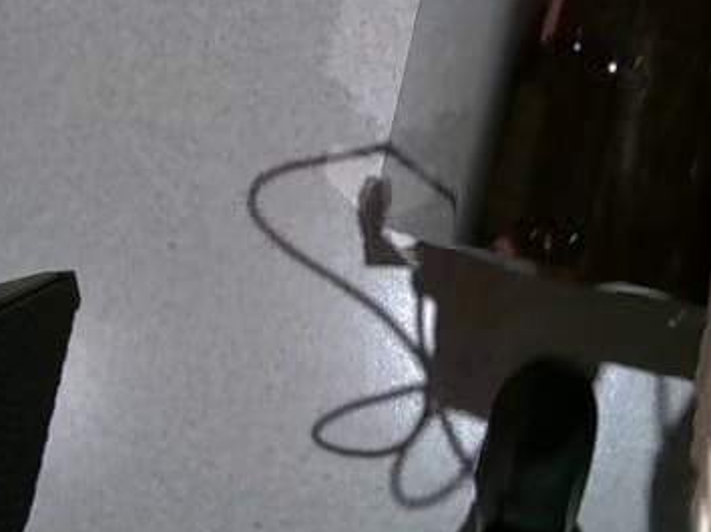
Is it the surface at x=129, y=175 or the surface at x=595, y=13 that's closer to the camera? the surface at x=595, y=13
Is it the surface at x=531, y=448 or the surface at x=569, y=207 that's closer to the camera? the surface at x=569, y=207
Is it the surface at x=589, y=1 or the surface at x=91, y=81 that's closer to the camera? the surface at x=589, y=1
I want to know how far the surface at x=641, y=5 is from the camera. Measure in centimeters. about 17.6 cm
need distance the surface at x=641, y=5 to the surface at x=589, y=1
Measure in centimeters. about 1.2 cm
